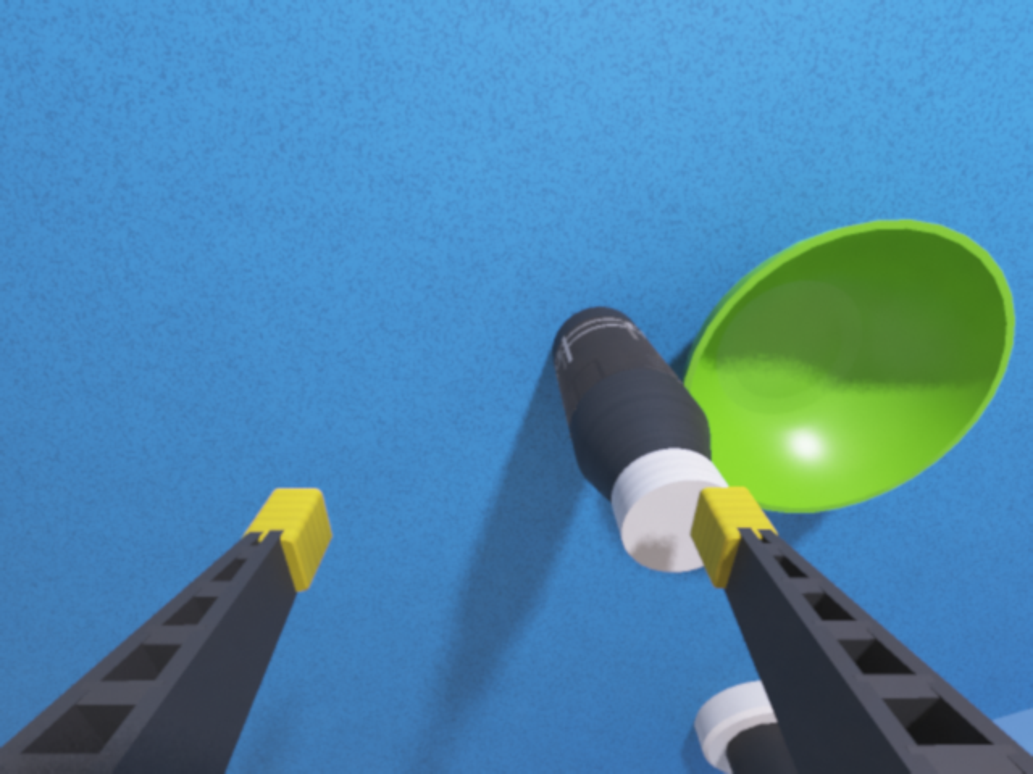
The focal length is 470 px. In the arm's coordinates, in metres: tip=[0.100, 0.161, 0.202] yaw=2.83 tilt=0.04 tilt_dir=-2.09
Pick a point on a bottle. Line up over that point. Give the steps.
Bottle: at (635, 434)
Going straight down, the gripper lands at: (509, 321)
Error right in the image ≈ 0.035 m
Error up in the image ≈ 0.000 m
Image right, in the arm's axes = (cos(yaw), sin(yaw)) = (cos(2.83), sin(2.83)) = (-0.952, 0.307)
Image up, in the arm's axes = (-sin(yaw), cos(yaw)) = (-0.307, -0.952)
Move = error right * image right + error up * image up = 0.035 * (-0.952, 0.307) + 0.000 * (-0.307, -0.952) = (-0.033, 0.011) m
New position = tip + move = (0.100, 0.161) + (-0.033, 0.011) = (0.067, 0.172) m
Distance to move = sqrt((-0.033)^2 + 0.011^2) = 0.035 m
Lined up already (within 0.02 m)? 0.035 >= 0.02, so no
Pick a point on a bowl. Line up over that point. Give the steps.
Bowl: at (851, 362)
Going straight down, the gripper lands at: (509, 321)
Error right in the image ≈ 0.167 m
Error up in the image ≈ -0.020 m
Image right, in the arm's axes = (cos(yaw), sin(yaw)) = (cos(2.83), sin(2.83)) = (-0.952, 0.307)
Image up, in the arm's axes = (-sin(yaw), cos(yaw)) = (-0.307, -0.952)
Move = error right * image right + error up * image up = 0.167 * (-0.952, 0.307) + (-0.020) * (-0.307, -0.952) = (-0.153, 0.070) m
New position = tip + move = (0.100, 0.161) + (-0.153, 0.070) = (-0.053, 0.231) m
Distance to move = sqrt((-0.153)^2 + 0.070^2) = 0.168 m
Lined up already (within 0.02 m)? 0.168 >= 0.02, so no
